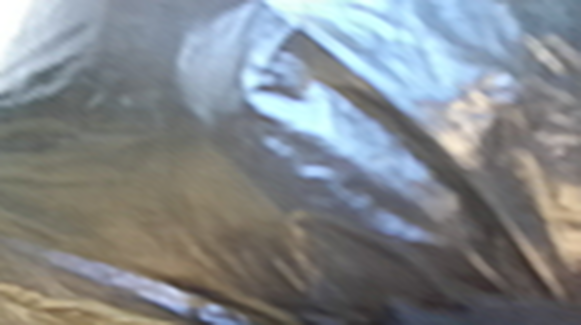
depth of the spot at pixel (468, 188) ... 13.7 cm.
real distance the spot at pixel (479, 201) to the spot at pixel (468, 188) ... 0.7 cm.
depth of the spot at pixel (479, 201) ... 13.7 cm.
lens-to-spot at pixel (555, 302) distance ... 13.4 cm.
